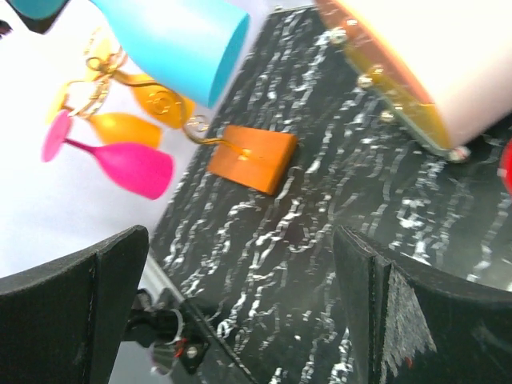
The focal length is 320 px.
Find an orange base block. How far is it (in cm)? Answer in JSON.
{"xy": [252, 156], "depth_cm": 63.9}
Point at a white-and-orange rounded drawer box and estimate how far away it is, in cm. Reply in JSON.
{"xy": [424, 64], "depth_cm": 24.5}
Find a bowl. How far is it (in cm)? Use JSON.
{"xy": [180, 40], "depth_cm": 22.5}
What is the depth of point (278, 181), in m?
0.590
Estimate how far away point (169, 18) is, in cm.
22.5
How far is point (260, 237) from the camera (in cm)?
57.4
